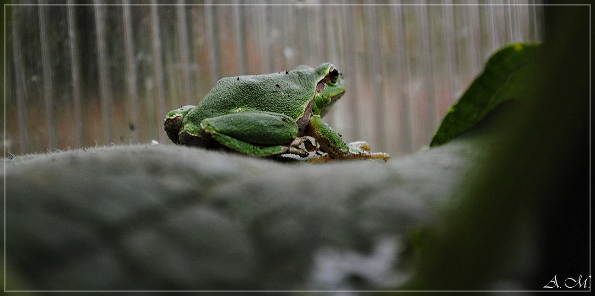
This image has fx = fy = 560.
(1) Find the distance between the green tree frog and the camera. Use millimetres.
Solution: 114 millimetres.
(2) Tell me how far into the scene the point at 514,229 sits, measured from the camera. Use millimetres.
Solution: 53 millimetres.
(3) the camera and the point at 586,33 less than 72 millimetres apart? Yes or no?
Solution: Yes.
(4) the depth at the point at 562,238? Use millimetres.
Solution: 57 millimetres.
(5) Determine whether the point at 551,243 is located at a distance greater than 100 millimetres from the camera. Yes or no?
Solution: No.
